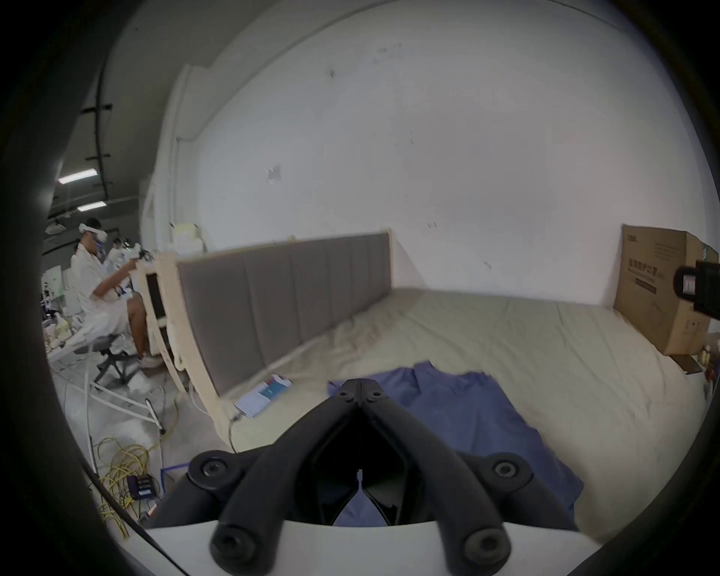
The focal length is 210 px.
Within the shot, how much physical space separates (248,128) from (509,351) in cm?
286.8

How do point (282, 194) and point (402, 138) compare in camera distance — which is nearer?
point (402, 138)

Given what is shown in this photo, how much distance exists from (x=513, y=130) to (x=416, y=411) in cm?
139.7

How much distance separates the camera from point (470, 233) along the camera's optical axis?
3.495ft

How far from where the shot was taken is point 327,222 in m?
1.52

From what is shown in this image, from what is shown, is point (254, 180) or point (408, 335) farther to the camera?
point (254, 180)

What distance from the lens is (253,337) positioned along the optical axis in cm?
52.2

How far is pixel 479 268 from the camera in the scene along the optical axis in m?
1.09

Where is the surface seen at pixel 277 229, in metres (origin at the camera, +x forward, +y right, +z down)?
(1.803, -0.763, -0.544)

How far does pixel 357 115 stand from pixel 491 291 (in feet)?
4.80

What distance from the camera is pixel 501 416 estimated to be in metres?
0.33

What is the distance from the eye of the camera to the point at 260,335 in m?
0.54

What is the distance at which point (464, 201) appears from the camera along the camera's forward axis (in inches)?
40.69

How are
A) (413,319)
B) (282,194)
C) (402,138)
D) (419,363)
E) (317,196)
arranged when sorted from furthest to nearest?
(282,194) → (317,196) → (402,138) → (413,319) → (419,363)

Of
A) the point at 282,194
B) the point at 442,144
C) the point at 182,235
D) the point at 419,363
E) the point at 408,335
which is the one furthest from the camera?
the point at 182,235

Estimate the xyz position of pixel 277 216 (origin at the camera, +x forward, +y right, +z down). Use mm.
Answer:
(1765, -757, -651)

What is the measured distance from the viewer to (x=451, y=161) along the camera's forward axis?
3.278ft

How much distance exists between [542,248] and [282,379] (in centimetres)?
133.7

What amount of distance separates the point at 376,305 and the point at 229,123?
9.737 ft

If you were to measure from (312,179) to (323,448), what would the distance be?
5.675ft

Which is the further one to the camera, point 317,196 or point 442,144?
point 317,196

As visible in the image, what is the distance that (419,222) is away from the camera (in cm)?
119.9

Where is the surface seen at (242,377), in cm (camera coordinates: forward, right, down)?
(49.0, -32.1, 24.3)
